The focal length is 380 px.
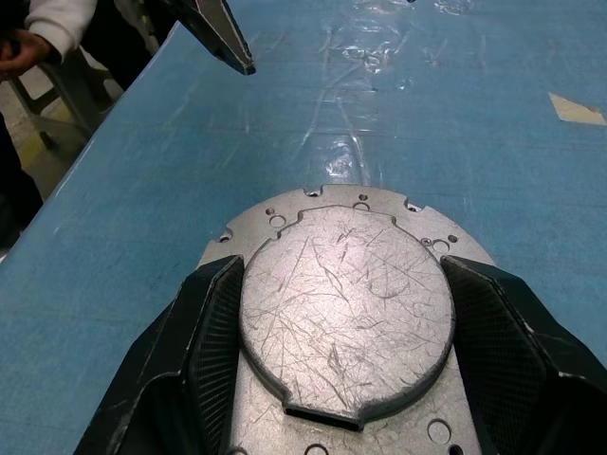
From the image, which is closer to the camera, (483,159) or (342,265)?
(342,265)

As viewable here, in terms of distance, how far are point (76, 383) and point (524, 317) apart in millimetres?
135

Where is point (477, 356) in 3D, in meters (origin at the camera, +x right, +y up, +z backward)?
(0.039, -0.027, -0.081)

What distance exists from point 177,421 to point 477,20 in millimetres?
331

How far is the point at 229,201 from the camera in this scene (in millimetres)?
176

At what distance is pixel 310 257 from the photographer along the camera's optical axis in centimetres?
9.6

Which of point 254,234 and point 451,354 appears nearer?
point 451,354

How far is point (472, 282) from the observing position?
85mm

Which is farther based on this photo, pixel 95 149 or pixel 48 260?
pixel 95 149

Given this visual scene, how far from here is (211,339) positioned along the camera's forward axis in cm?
7.2

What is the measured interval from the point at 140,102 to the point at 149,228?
0.11 meters

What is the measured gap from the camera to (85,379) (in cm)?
12.6

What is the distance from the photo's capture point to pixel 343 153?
0.643ft

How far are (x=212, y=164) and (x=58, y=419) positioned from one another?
0.13 metres

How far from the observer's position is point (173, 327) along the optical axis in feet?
0.23

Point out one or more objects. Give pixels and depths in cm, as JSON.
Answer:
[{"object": "lid", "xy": [346, 308], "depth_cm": 8.6}]

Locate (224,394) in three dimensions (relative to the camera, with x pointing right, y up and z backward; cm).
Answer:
(-1.5, -3.4, -7.7)

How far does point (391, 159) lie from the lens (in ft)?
0.62
